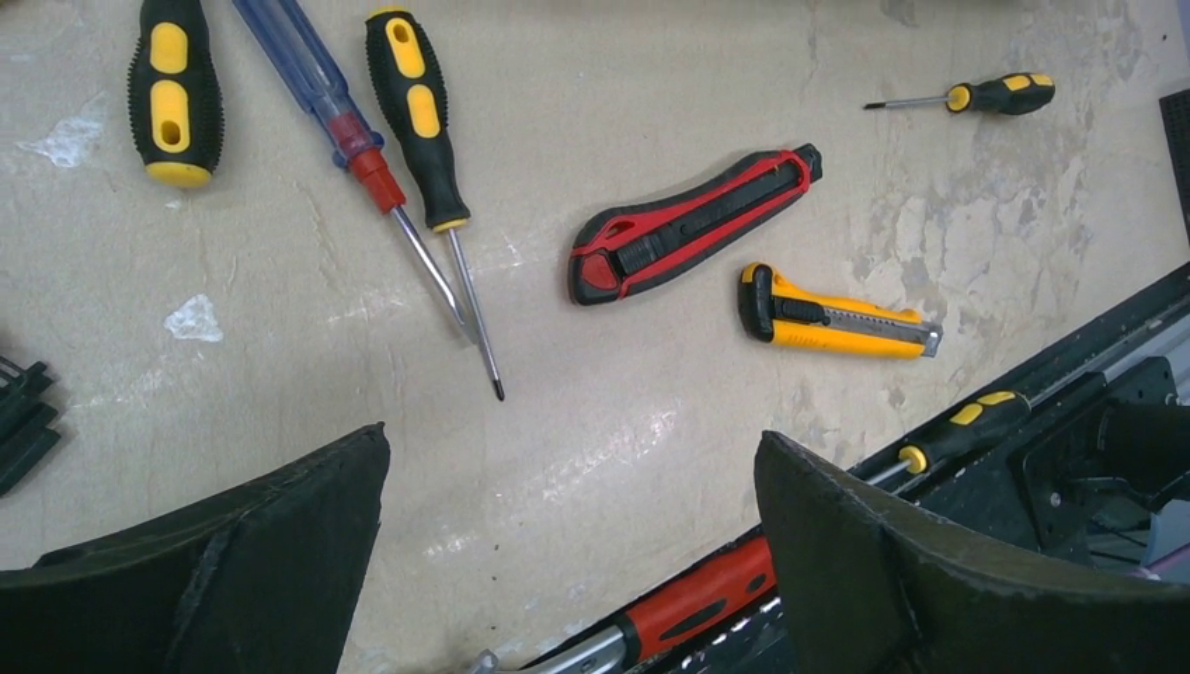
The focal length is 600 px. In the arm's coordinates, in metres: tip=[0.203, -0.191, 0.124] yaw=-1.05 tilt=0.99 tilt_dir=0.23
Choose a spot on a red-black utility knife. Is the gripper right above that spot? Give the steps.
Red-black utility knife: at (642, 242)
Where the gripper would land: (473, 422)
Offset right in the picture ≈ 0.069 m
Offset up in the picture ≈ 0.080 m
Picture right, in the arm's axes = (cos(yaw), sin(yaw)) = (cos(-1.05), sin(-1.05)) = (0.498, -0.867)
Picture up, in the arm's axes = (-sin(yaw), cos(yaw)) = (0.867, 0.498)
Move = offset right × picture right + offset up × picture up = 0.069 × (0.498, -0.867) + 0.080 × (0.867, 0.498) = (0.104, -0.020) m
New position = tip + move = (0.203, -0.191) + (0.104, -0.020) = (0.307, -0.211) m
Distance to move = √(0.104² + (-0.020)²) = 0.106 m
Lined up (within 0.02 m)? 0.106 ≥ 0.02, so no
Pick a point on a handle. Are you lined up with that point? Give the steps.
Handle: at (176, 101)
Where the gripper would land: (473, 422)
Offset right in the picture ≈ -0.105 m
Offset up in the picture ≈ 0.104 m
Picture right, in the arm's axes = (cos(yaw), sin(yaw)) = (cos(-1.05), sin(-1.05)) = (0.498, -0.867)
Picture up, in the arm's axes = (-sin(yaw), cos(yaw)) = (0.867, 0.498)
Move = offset right × picture right + offset up × picture up = -0.105 × (0.498, -0.867) + 0.104 × (0.867, 0.498) = (0.038, 0.143) m
New position = tip + move = (0.203, -0.191) + (0.038, 0.143) = (0.241, -0.048) m
Distance to move = √(0.038² + 0.143²) = 0.148 m
Lined up (within 0.02 m)? 0.148 ≥ 0.02, so no
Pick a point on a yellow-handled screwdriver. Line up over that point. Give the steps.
Yellow-handled screwdriver: at (1013, 94)
Where the gripper would land: (473, 422)
Offset right in the picture ≈ 0.336 m
Offset up in the picture ≈ 0.205 m
Picture right, in the arm's axes = (cos(yaw), sin(yaw)) = (cos(-1.05), sin(-1.05)) = (0.498, -0.867)
Picture up, in the arm's axes = (-sin(yaw), cos(yaw)) = (0.867, 0.498)
Move = offset right × picture right + offset up × picture up = 0.336 × (0.498, -0.867) + 0.205 × (0.867, 0.498) = (0.345, -0.189) m
New position = tip + move = (0.203, -0.191) + (0.345, -0.189) = (0.548, -0.380) m
Distance to move = √(0.345² + (-0.189)²) = 0.393 m
Already lined up (within 0.02 m)? 0.393 ≥ 0.02, so no
